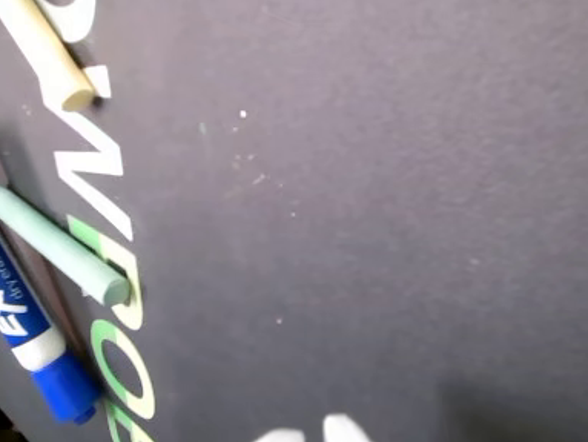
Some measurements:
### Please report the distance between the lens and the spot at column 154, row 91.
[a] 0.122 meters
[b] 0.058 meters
[a] 0.122 meters

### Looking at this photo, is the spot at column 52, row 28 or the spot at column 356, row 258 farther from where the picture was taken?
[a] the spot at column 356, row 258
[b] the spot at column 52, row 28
[b] the spot at column 52, row 28

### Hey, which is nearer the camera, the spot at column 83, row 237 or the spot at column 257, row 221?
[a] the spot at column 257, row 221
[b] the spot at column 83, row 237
[a] the spot at column 257, row 221

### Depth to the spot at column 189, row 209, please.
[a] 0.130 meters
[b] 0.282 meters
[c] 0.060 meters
[a] 0.130 meters

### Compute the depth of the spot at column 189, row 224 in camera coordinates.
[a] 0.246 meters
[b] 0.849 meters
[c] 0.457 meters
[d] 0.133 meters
[d] 0.133 meters

